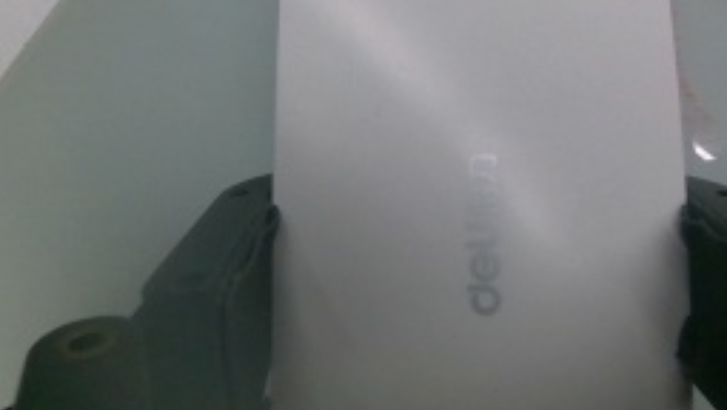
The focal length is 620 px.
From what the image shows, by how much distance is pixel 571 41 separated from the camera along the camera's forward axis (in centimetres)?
8.8

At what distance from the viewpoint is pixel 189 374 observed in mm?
73

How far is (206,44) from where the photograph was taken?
15.5cm

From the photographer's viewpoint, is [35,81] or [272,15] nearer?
[272,15]

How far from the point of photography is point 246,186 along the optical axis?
9.6 centimetres

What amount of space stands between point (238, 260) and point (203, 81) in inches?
3.52

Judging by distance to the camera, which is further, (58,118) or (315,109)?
(58,118)

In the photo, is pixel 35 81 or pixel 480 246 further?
pixel 35 81

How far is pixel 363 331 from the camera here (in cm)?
8.6

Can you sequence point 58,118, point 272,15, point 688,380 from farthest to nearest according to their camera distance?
point 58,118 → point 272,15 → point 688,380

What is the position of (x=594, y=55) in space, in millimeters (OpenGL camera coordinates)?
(34, 22, -87)

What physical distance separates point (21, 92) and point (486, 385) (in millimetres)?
157

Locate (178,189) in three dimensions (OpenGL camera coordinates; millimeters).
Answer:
(-45, 4, -156)

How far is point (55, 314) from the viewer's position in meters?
0.168

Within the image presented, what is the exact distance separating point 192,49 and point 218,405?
107mm

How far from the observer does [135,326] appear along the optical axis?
2.69 inches

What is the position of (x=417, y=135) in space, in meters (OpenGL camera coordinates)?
(0.008, 0.010, -0.087)

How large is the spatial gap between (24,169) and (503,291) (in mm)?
146

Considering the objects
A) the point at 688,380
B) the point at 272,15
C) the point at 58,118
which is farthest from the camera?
the point at 58,118

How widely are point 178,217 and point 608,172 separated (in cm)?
10.7

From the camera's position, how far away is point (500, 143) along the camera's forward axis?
8.6 cm

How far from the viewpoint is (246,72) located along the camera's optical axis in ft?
0.493

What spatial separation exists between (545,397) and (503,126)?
0.037 meters
